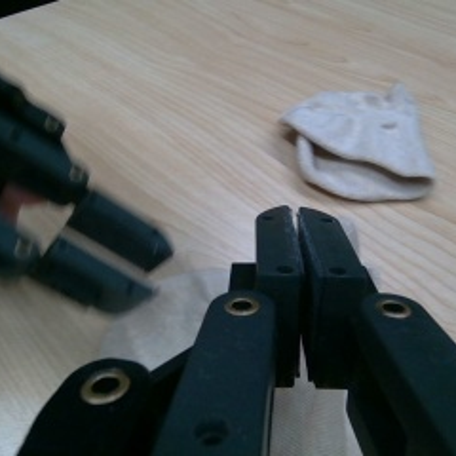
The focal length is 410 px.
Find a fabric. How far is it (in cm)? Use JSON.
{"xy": [361, 154], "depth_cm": 23.4}
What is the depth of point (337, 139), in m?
0.24
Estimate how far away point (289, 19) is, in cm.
39.8
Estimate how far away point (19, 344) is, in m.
0.18
